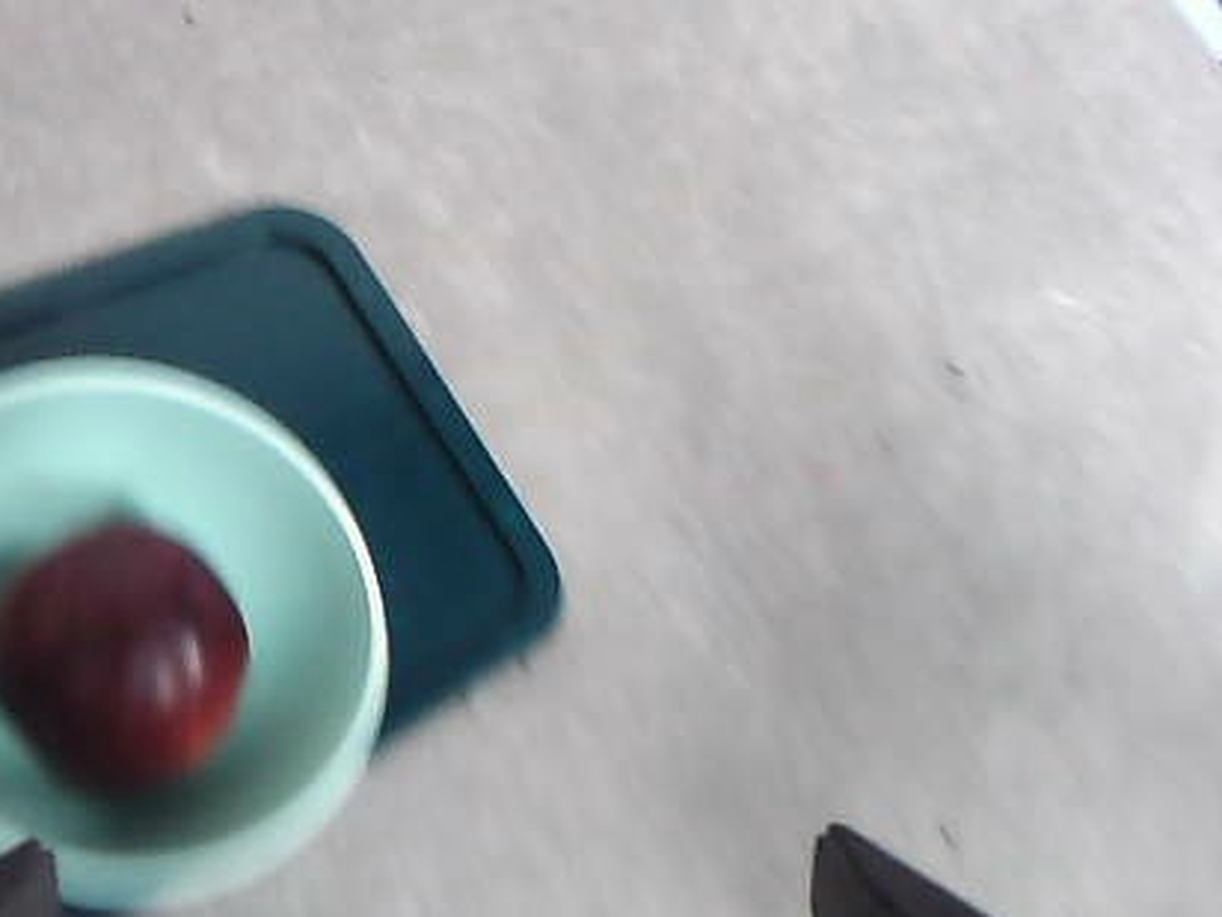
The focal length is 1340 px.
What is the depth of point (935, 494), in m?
0.52
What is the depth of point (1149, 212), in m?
0.67
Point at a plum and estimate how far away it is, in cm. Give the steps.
Location: (123, 657)
Edge pixels: (29, 563), (216, 750)
Span in the image = √((216 - 29)² + (750 - 563)²) = 264 px
Actual span ≈ 6.2 cm
Distance = focal length · actual span / span in the image = 1340 · 6.2 / 264 = 31.5 cm
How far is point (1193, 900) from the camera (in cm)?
50.0
